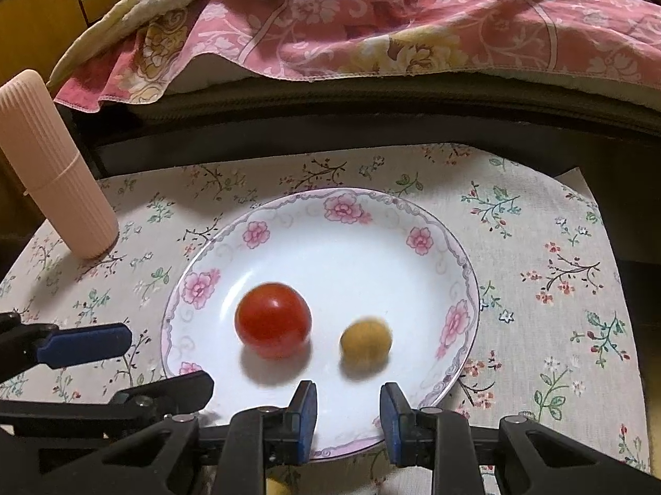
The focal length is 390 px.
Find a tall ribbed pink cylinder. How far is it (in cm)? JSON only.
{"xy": [34, 133], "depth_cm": 20.8}
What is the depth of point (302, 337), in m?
0.212
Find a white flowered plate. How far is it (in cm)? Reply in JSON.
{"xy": [359, 253], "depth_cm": 26.0}
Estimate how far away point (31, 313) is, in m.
0.289
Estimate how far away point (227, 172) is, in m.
0.351
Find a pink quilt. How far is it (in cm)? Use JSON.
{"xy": [405, 15], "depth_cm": 23.3}
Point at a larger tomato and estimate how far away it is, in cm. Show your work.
Location: (272, 319)
Edges: (244, 297), (304, 344)
Size in the image = sqrt((304 - 244)^2 + (344 - 297)^2) = 76 px
Actual size: about 4.2 cm
Depth = focal length * actual size / size in the image = 390 * 4.2 / 76 = 21.6 cm
